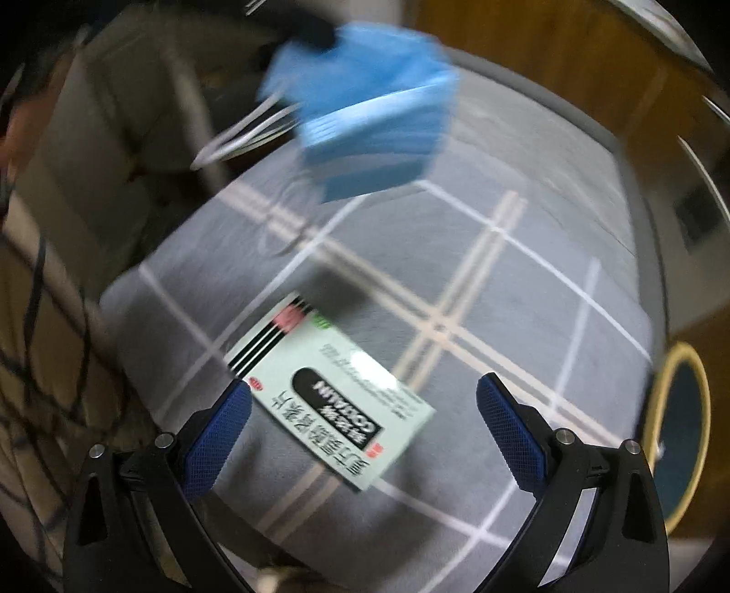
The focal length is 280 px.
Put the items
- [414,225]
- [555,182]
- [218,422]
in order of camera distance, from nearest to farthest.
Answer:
1. [218,422]
2. [414,225]
3. [555,182]

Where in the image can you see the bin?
[684,433]

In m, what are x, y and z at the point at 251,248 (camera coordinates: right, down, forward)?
(-0.096, -0.045, 0.221)

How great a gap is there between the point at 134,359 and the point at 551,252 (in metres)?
0.41

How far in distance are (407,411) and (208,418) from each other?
0.12 m

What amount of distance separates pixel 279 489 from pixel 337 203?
236 mm

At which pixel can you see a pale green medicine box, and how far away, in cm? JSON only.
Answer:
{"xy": [333, 397], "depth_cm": 16.5}

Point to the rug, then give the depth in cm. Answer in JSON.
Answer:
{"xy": [524, 296], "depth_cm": 22.0}

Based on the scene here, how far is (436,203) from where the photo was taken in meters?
0.25

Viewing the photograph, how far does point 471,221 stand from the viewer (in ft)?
0.81

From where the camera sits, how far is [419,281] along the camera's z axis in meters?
0.22

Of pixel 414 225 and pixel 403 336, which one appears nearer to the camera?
pixel 403 336

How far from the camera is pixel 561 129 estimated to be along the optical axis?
80.1cm

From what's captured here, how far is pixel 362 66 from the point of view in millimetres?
80

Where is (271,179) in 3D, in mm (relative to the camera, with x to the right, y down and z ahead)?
(-94, -124, 254)

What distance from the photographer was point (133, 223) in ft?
1.05

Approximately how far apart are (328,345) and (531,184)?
72.3 cm

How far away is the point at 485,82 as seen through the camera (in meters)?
0.89

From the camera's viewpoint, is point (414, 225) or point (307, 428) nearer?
point (307, 428)

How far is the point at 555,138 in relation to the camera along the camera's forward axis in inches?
29.44
